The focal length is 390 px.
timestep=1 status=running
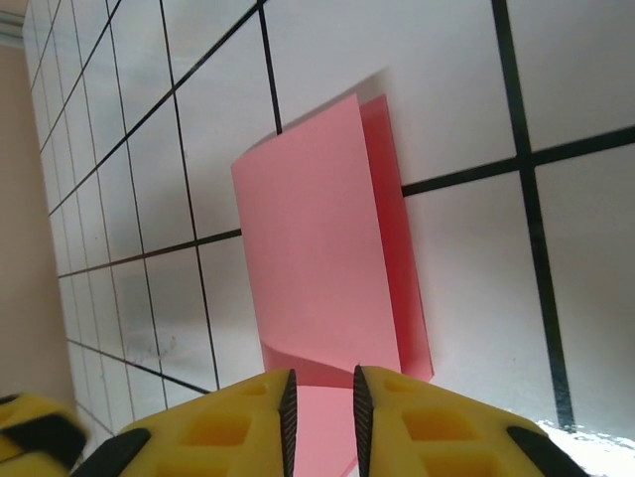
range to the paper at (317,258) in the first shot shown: 0.168 m.
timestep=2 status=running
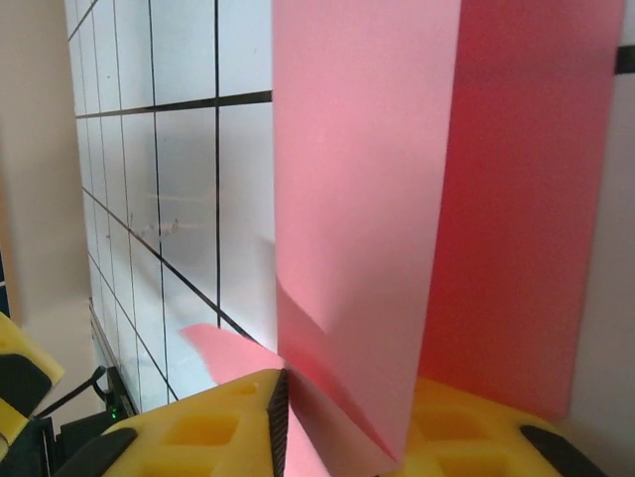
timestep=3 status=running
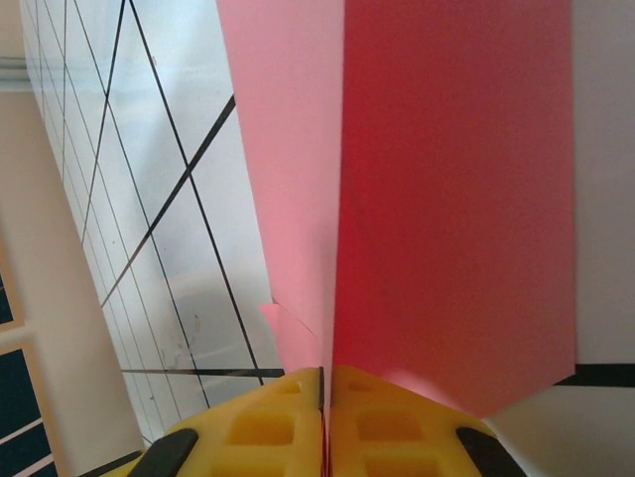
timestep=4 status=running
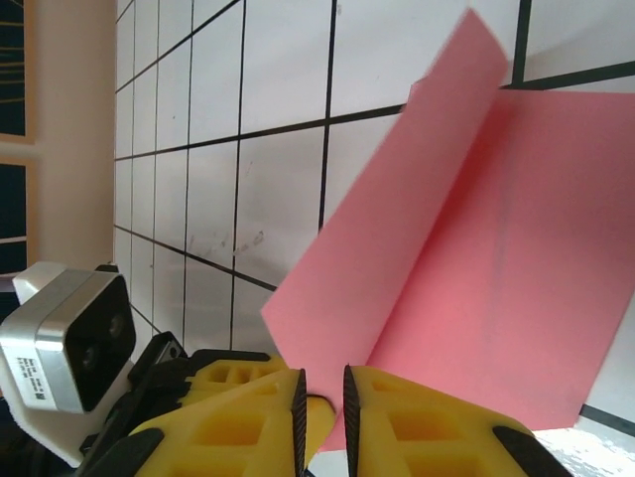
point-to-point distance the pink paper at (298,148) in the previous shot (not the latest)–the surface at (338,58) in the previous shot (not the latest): 0.029 m.
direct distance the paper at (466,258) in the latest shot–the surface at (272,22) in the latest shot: 0.198 m.
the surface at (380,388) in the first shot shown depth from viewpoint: 0.077 m.
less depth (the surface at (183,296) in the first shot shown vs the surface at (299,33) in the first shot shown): The surface at (299,33) in the first shot shown.
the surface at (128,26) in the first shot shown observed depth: 0.296 m.
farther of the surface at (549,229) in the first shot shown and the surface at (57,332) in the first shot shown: The surface at (57,332) in the first shot shown.
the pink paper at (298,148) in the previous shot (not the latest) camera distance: 0.114 m.
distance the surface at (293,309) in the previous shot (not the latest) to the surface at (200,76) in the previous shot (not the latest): 0.098 m.
